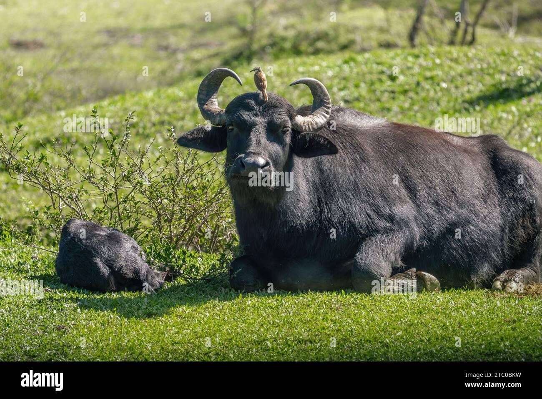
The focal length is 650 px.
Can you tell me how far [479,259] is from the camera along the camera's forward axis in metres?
7.97

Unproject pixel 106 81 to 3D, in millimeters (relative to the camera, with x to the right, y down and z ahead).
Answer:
(-6336, -4529, 24891)

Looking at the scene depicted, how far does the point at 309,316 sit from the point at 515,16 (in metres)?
23.8

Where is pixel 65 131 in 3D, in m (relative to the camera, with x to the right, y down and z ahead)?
(-5.34, -1.77, 16.77)

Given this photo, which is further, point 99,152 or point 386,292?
point 99,152

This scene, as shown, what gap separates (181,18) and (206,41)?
154 inches

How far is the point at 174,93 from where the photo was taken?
1830 centimetres

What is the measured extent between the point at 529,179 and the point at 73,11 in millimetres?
29604

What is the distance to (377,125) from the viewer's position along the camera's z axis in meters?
8.60

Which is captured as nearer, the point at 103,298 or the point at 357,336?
the point at 357,336

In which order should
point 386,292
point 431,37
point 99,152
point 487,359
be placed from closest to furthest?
point 487,359
point 386,292
point 99,152
point 431,37

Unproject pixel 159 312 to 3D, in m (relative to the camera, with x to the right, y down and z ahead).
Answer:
(-1.13, 1.15, 6.60)

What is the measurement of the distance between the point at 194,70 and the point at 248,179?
64.3 feet

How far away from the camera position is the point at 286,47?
24.6 m

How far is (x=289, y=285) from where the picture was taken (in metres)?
7.37

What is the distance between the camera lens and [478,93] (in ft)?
55.6

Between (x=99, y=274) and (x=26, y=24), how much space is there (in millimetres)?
26757

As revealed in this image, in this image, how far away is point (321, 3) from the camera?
31.8 m

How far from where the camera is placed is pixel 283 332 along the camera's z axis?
5.98 metres

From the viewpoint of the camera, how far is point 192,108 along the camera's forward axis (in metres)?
17.1

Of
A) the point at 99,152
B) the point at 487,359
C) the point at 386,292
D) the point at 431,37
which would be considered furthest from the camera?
the point at 431,37

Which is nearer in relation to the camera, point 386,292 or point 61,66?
point 386,292

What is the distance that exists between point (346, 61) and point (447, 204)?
11760mm
